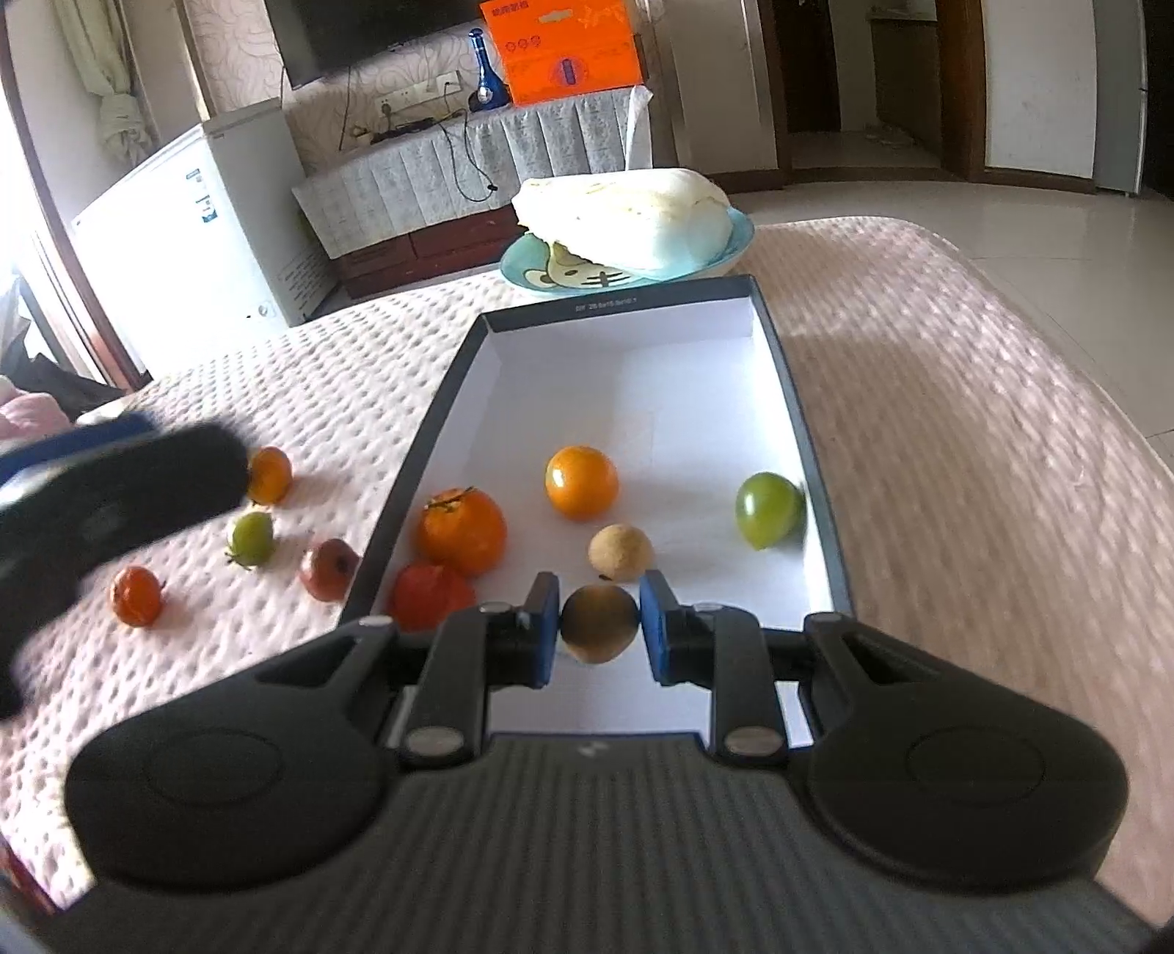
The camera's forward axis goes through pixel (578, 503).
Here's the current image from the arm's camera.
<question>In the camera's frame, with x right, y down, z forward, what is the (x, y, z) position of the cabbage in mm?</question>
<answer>37, -155, 348</answer>
